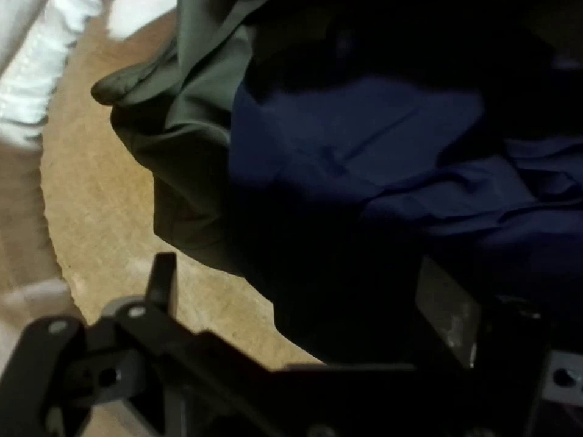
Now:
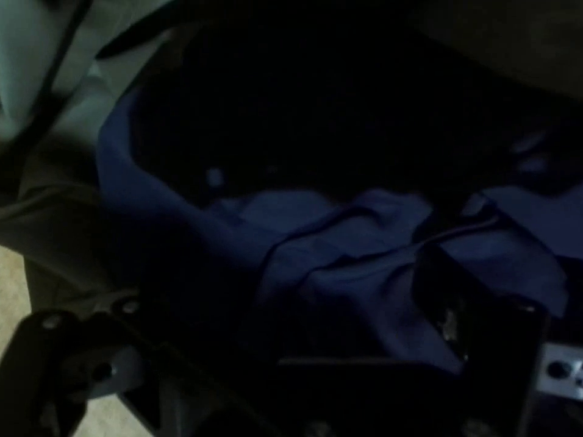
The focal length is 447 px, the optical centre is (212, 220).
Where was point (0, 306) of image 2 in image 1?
[126, 270]
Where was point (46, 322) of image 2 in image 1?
on the gripper
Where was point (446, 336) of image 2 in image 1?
on the gripper
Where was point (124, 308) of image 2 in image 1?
on the gripper
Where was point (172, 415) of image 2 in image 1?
on the gripper
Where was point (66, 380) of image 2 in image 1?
on the gripper
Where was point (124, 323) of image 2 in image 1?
on the gripper
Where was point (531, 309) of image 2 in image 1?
on the gripper
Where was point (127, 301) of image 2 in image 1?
on the gripper
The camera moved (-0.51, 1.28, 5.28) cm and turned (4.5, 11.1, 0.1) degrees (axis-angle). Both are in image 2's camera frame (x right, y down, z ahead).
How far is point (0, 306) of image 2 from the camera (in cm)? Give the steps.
Same point in image 1: (126, 270)
Lens distortion: small
Without the rotation = (126, 270) rotated by (-4.5, -11.1, -0.1) degrees = (30, 310)
Disparity in x = 30 - 0 = 30 px
Pixels from centre = 30 - 212 = -182 px
Depth = (focal length * move right - pixels from centre * move ahead) / disparity = (447 * (-0.51) - (-182) * 5.28) / 30 = (-227.97 - (-960.96)) / 30 = 732.99 / 30 = 24.4 cm
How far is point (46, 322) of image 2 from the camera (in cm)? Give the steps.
Same point in image 1: it moves with the camera, so can't triangulate
Depth ~ 10.7 cm
